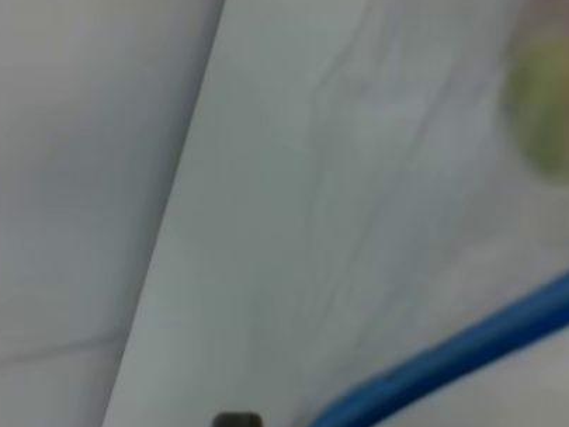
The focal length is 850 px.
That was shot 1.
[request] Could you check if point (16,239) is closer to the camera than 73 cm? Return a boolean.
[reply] True
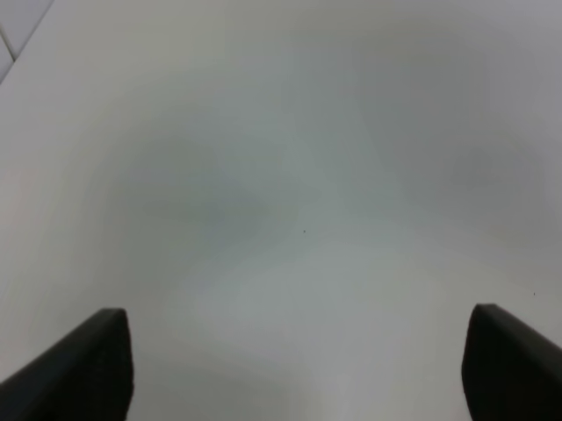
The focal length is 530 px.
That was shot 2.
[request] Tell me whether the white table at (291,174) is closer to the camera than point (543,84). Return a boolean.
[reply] True
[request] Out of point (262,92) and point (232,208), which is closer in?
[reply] Point (232,208)
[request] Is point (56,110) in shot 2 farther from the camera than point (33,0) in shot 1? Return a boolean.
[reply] True
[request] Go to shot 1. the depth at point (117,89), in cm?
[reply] 35.9 cm
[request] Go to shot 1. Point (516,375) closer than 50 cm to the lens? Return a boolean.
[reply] True
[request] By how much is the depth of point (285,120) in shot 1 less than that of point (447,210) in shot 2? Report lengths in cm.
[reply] 8.4 cm
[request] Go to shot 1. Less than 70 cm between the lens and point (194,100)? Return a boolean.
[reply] True
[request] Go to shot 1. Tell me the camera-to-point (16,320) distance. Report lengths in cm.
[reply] 38.1 cm
